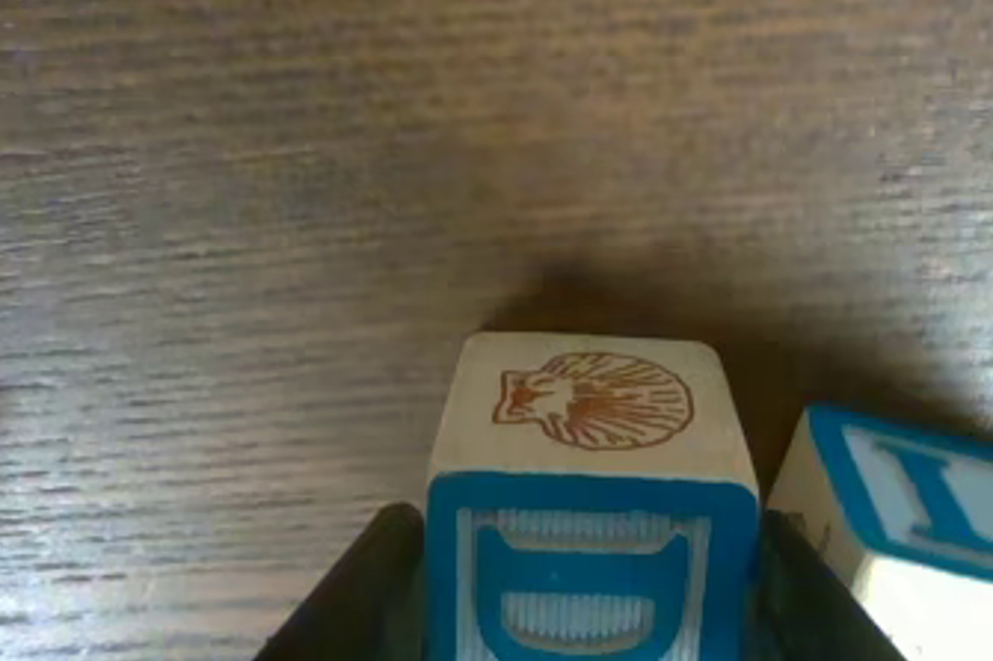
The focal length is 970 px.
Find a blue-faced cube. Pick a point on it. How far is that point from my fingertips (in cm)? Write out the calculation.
Where the fingertips would meet: at (579, 560), depth ~ 9.5 cm
Blue-faced cube: at (594, 505), depth ~ 8.4 cm
Forward = object depth - fingertip depth = 8.4 - 9.5 = -1.1 cm
Right of the fingertips ~ 0.1 cm
Down from the fingertips ~ -0.9 cm
Distance = sqrt(forward**2 + right**2 + down**2) = sqrt((-1.1)**2 + 0.1**2 + (-0.9)**2) = 1.4 cm
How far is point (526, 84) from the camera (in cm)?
10.5
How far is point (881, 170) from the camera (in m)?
0.106
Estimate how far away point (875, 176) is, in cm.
10.7
